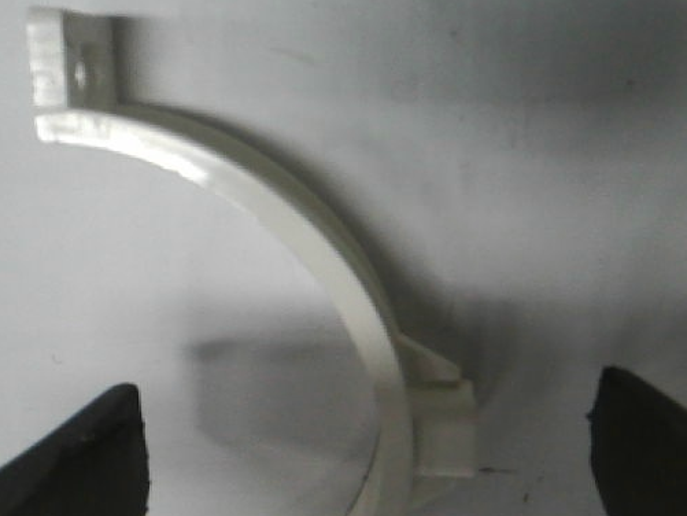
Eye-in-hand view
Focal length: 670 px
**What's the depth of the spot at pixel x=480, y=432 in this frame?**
Depth: 0.143m.

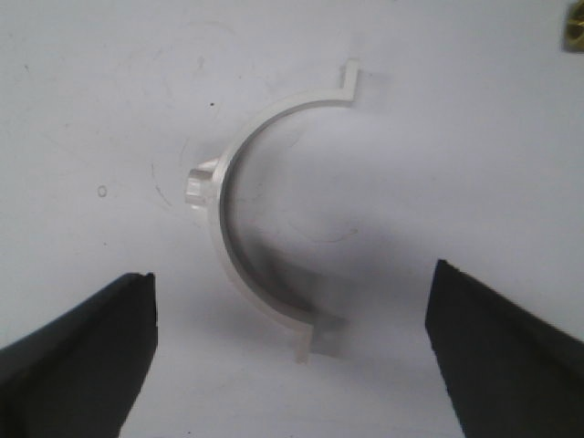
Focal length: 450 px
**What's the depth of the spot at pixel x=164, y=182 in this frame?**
Depth: 0.231m.

